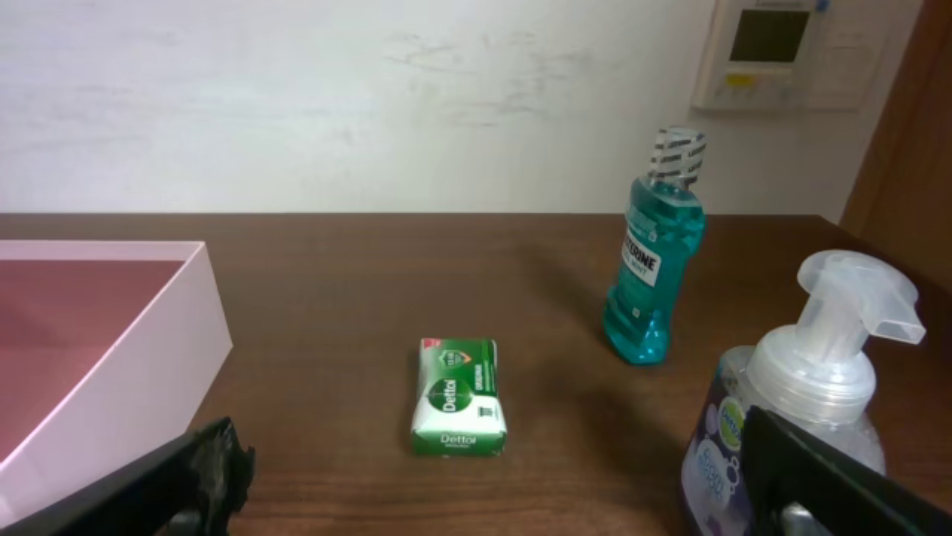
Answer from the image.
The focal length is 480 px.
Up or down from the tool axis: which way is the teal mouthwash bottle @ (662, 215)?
Down.
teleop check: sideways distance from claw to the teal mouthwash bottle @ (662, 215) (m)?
Right: 0.129m.
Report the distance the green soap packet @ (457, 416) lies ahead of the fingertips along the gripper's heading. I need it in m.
0.154m.
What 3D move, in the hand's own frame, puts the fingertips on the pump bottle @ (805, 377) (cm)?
Right: 13.4cm, down: 4.9cm, forward: 8.6cm.
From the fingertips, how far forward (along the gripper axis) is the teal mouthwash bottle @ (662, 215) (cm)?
24.4cm.
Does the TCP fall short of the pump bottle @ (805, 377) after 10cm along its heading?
Nope.
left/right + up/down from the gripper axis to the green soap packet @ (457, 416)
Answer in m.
Left: 0.010m, down: 0.131m.
